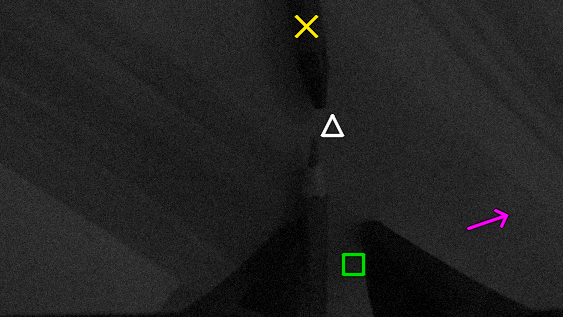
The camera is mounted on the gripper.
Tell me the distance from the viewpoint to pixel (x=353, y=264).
Roughly 10.5 centimeters.
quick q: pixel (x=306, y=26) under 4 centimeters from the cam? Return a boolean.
False
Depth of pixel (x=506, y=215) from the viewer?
That's 9.9 centimeters.
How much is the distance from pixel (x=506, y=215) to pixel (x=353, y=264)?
About 4.5 centimeters, straight-line.
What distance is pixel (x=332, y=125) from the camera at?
Pixel (x=332, y=125) sits about 9.5 centimeters away.
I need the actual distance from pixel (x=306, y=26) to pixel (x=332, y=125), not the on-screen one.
Around 2.5 centimeters.
